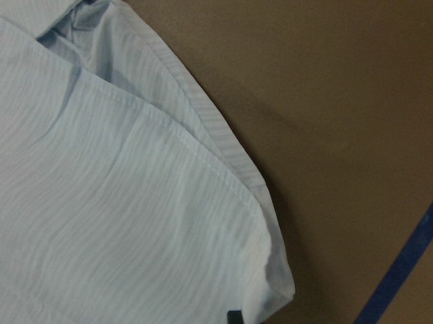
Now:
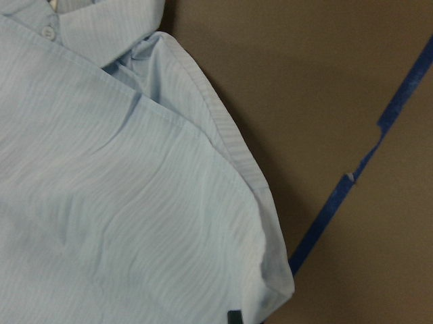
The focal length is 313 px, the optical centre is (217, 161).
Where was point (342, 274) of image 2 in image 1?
out of view
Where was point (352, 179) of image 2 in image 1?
out of view
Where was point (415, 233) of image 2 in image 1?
out of view
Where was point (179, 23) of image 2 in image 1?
out of view
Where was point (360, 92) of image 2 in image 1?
out of view
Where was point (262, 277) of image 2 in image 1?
moved
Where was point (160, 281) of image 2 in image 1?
out of view
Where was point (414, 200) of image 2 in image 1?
out of view
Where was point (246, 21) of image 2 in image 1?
out of view
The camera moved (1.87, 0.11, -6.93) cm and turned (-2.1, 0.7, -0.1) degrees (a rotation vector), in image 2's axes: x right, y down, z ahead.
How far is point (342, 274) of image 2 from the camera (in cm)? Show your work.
In image 1: out of view, so can't triangulate
Depth by eye ≈ 24.3 cm
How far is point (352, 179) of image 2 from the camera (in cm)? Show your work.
In image 1: out of view, so can't triangulate
Depth by eye ≈ 23.6 cm
